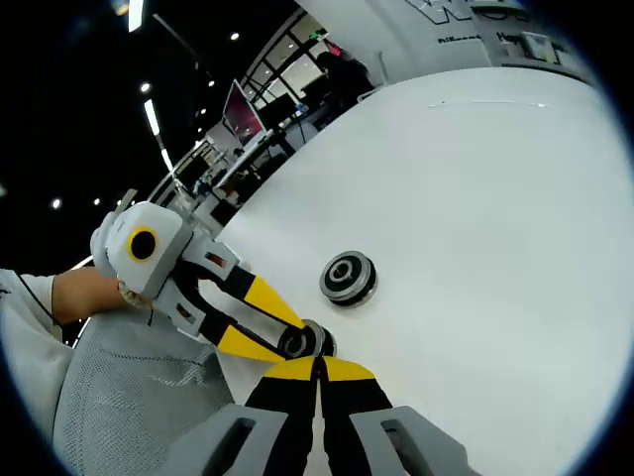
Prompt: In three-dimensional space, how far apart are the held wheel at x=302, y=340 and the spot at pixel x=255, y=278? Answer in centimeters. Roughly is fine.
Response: 6 cm

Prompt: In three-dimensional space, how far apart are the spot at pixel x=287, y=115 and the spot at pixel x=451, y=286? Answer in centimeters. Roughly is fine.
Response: 247 cm

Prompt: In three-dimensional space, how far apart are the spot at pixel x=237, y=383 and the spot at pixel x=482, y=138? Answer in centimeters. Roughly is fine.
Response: 38 cm

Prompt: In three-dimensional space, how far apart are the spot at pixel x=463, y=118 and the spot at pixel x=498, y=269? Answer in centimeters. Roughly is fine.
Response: 26 cm

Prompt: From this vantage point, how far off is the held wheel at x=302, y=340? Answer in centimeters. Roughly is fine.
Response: 13 cm

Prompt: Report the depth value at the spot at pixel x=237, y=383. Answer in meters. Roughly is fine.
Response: 0.17 m

